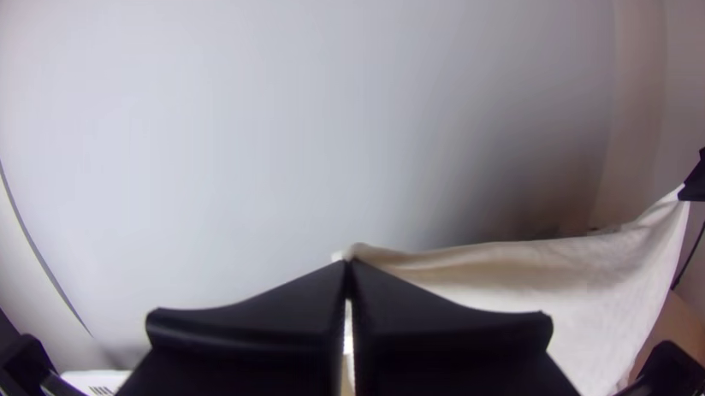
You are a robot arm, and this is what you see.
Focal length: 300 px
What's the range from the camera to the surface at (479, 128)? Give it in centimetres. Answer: Roughly 58.0 cm.
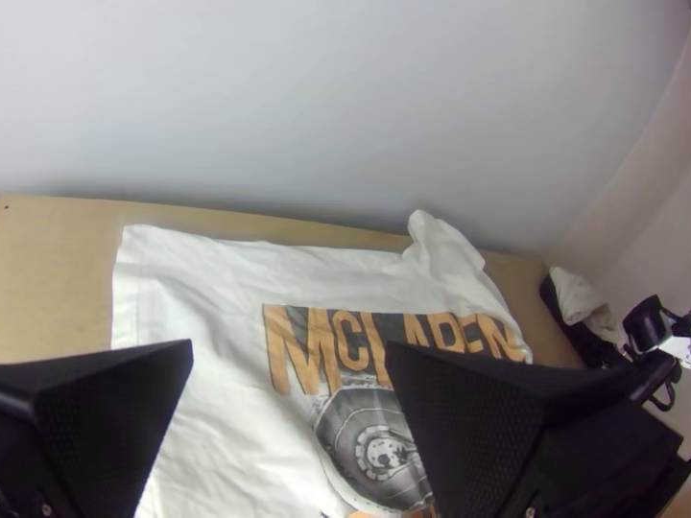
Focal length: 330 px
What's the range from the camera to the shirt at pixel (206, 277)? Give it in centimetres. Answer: Roughly 34.3 cm.
